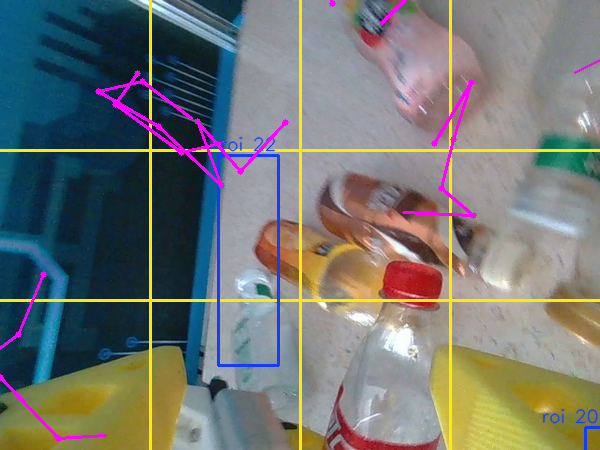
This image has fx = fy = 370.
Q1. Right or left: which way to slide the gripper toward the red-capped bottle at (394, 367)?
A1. right

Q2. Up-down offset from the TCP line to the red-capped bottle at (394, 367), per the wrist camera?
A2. 7.5 cm down

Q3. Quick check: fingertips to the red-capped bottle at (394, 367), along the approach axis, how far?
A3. 7.0 cm

